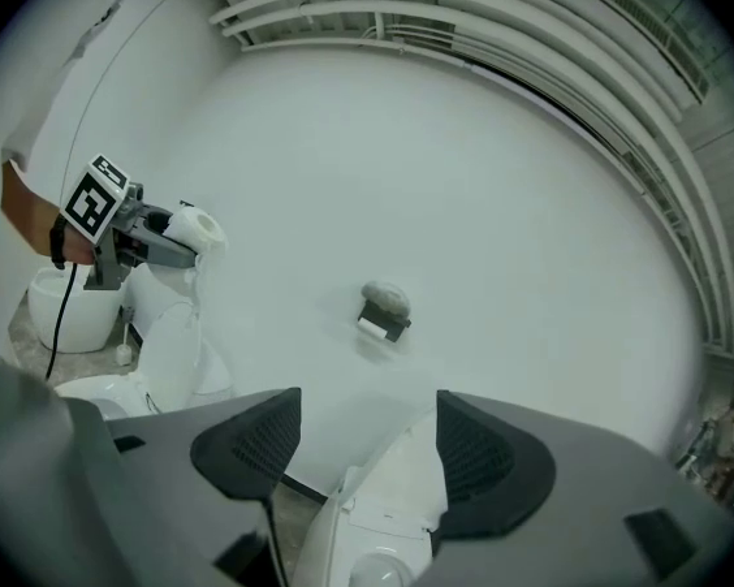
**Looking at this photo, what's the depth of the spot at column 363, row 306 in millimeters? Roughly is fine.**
731

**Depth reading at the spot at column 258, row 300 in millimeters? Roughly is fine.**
784

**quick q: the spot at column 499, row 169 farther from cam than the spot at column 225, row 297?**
no

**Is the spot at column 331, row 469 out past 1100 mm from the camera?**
no

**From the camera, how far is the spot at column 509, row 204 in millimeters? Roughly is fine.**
674

